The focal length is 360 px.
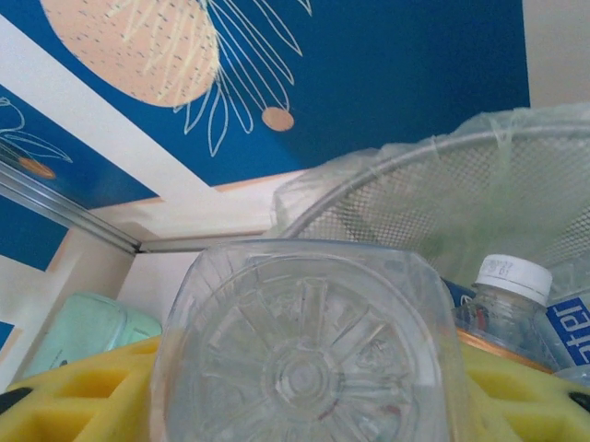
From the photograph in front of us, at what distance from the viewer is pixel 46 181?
2.221 ft

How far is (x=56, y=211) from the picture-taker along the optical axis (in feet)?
2.388

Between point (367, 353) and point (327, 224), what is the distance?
132 millimetres

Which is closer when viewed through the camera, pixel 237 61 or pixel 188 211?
pixel 237 61

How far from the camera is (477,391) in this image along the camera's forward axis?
0.208 feet

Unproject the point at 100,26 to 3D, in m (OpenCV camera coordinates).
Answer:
(-0.179, -0.180, 0.332)

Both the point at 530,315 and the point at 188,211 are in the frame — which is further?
the point at 188,211

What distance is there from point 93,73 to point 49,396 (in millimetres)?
418

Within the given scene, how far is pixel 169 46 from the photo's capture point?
335 mm

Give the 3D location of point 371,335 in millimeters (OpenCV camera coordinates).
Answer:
(17, 24, 77)

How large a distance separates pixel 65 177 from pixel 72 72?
30.7 centimetres

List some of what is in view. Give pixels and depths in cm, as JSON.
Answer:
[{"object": "white cap", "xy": [512, 274], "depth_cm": 16.2}, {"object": "held bottle", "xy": [303, 364], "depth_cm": 7.3}]

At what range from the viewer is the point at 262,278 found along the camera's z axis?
82 millimetres

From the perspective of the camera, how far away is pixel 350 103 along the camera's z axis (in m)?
0.346

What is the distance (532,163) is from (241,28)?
247 millimetres

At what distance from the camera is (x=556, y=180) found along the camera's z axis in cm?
16.5

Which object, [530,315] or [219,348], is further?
[530,315]

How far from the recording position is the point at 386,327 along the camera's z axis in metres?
0.078
